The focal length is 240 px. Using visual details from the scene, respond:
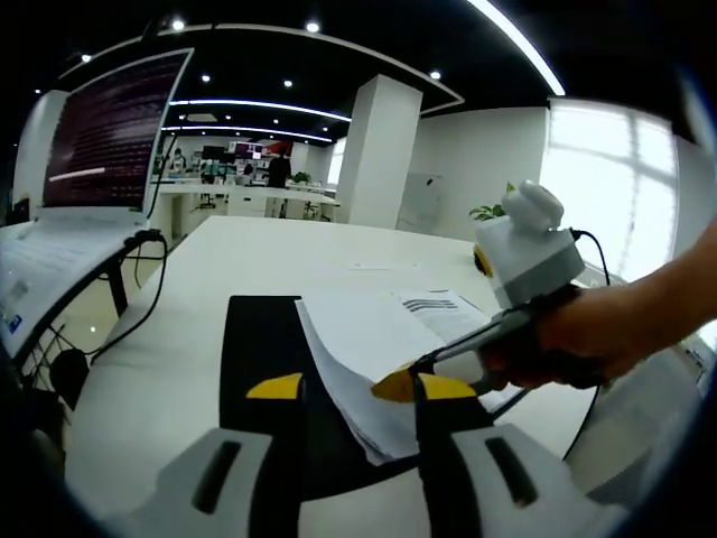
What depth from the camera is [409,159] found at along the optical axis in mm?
2976

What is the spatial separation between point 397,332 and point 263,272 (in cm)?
29.7

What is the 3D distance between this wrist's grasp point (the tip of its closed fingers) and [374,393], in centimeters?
7.5

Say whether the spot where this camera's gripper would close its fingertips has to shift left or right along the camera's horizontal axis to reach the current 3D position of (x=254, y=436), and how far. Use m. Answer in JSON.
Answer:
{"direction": "left", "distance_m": 0.039}

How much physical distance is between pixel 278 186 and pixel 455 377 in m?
4.712

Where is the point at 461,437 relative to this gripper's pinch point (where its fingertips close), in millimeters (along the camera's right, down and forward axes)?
(26, -9, -65)

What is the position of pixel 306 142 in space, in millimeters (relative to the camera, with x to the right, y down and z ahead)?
(-1594, -3659, 6058)

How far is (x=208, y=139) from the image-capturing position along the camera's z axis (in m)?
5.093

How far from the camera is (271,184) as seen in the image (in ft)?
13.584

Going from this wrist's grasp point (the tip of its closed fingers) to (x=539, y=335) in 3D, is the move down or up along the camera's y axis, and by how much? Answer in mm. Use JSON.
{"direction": "up", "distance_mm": 19}

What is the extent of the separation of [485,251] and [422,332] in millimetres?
236

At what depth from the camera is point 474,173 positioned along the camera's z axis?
9.187 feet

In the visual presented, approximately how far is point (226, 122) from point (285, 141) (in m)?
1.929

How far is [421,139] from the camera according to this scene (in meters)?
3.785

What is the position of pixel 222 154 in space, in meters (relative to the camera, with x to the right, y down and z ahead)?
(-3.270, -2.694, 4.379)

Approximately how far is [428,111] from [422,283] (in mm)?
4132

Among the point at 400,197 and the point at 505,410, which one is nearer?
the point at 505,410

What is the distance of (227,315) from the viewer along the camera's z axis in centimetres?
30.1

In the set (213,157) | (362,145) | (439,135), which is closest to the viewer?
(362,145)

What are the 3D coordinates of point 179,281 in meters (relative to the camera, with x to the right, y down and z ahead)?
(-0.338, 0.025, 0.343)

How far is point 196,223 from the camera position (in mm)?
3208

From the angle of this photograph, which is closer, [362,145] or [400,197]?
[362,145]

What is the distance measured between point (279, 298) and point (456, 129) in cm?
387.0

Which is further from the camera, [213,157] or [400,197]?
[213,157]

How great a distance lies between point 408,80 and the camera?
8.434 feet

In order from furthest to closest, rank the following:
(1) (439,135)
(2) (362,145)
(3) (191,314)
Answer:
(1) (439,135) > (2) (362,145) > (3) (191,314)

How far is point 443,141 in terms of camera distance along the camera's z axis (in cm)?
332.3
